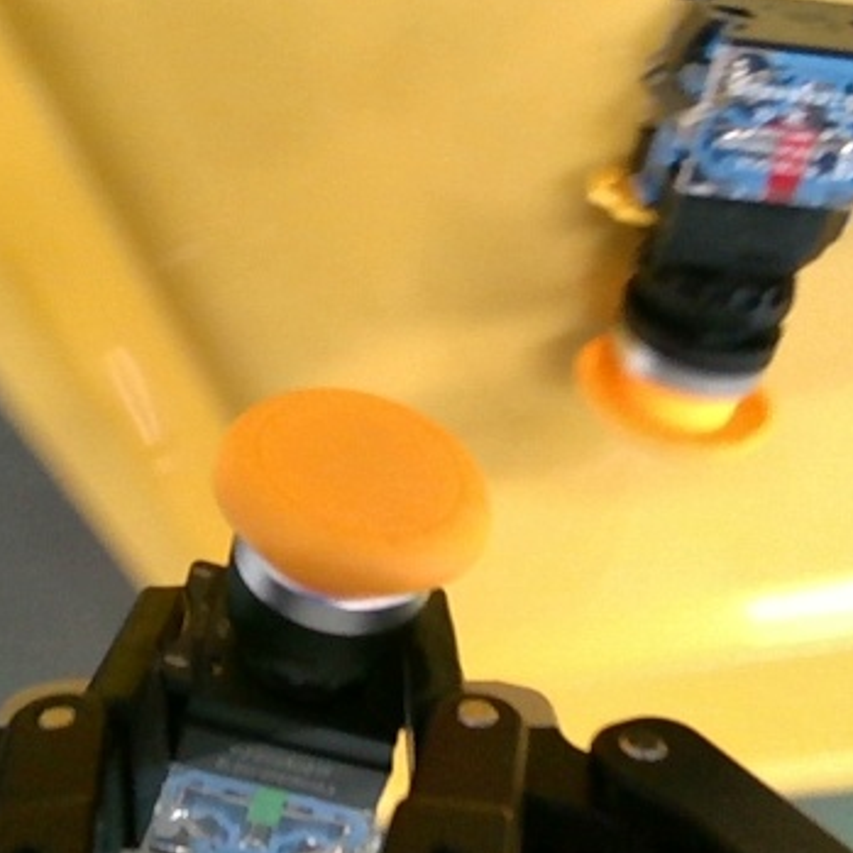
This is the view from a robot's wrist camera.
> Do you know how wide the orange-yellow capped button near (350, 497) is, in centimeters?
3.8 cm
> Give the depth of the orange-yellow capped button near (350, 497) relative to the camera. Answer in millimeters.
128 mm
